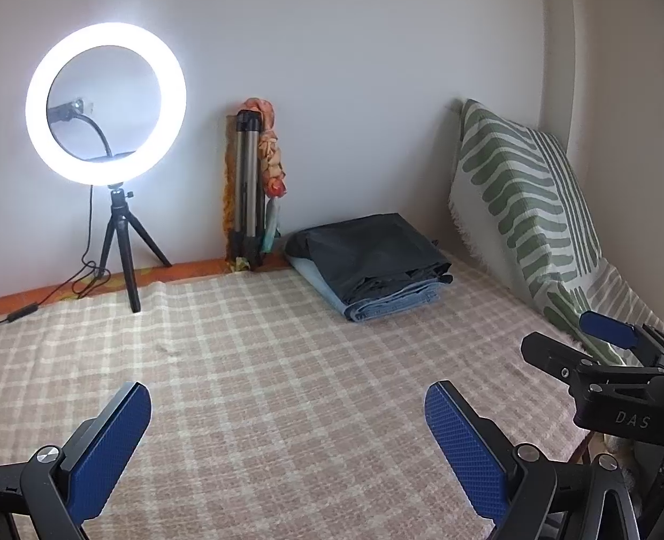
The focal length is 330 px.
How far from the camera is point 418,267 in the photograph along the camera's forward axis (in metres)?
0.539

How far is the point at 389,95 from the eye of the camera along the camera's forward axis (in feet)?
2.155

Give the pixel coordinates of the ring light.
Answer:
[106, 103]

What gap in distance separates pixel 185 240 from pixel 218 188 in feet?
0.392

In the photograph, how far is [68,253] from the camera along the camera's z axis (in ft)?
1.562

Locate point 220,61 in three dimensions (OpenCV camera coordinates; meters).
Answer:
(-0.179, -0.367, 0.470)

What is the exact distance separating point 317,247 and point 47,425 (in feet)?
1.632

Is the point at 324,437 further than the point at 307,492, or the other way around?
the point at 324,437

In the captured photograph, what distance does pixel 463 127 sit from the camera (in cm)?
75.8

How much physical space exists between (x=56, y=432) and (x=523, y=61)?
4.623 feet

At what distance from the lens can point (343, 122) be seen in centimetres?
63.9

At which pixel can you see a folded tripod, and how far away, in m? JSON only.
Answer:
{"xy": [246, 189], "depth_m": 0.554}

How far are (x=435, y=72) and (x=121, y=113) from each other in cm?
69.1

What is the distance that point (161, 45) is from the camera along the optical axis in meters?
0.317

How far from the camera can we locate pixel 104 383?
316 mm

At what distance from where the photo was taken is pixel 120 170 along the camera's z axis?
0.403 m

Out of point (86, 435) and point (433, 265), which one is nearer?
point (86, 435)

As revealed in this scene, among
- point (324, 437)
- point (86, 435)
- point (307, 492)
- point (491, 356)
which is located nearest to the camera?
point (86, 435)

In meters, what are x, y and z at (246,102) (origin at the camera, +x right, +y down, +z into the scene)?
(-0.138, -0.291, 0.503)
